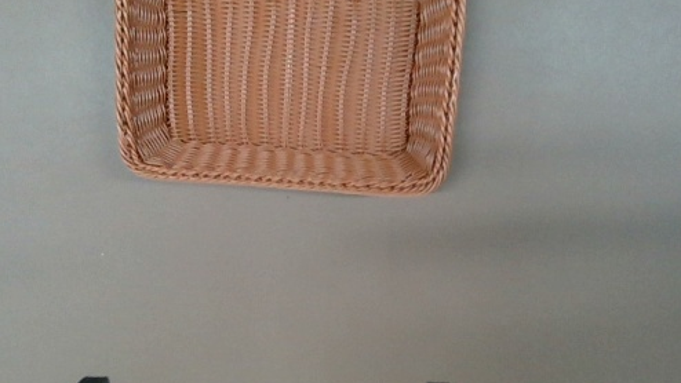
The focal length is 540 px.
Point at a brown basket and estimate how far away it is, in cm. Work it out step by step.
Pixel: (287, 59)
Edges: (116, 52), (458, 72)
Apparent span = √((458 − 116)² + (72 − 52)²) = 343 px
True span ≈ 34.3 cm
Distance from the camera = focal length × true span ÷ apparent span = 540 × 34.3 ÷ 343 = 54.0 cm
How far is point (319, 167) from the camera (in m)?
0.583
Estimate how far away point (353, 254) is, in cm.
63.5
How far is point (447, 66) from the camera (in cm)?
53.0
